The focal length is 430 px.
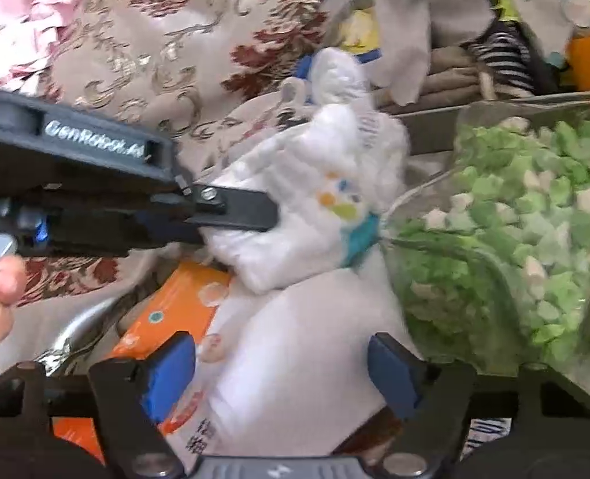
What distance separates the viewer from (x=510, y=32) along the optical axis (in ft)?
0.683

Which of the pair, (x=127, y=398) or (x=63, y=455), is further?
(x=127, y=398)

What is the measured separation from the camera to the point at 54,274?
292 millimetres

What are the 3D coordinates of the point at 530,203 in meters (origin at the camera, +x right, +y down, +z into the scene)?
(0.095, -0.014, 0.154)

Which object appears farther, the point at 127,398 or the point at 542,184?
the point at 542,184

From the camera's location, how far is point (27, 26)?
0.650 meters

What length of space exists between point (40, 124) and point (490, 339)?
0.169 metres

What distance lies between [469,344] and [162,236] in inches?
5.60

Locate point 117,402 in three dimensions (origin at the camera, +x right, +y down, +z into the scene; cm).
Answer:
(-3.4, 3.1, 7.3)

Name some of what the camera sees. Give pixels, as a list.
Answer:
- cloth (322, 194)

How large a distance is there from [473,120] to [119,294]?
223mm

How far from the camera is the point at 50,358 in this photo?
20.3 centimetres

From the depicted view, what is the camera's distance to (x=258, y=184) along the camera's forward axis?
0.623 feet

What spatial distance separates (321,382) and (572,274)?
0.098 m

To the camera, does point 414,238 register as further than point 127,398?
Yes

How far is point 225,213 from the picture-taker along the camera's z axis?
17.6 cm

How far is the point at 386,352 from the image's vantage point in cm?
11.3

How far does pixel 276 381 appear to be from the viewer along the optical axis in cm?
15.1
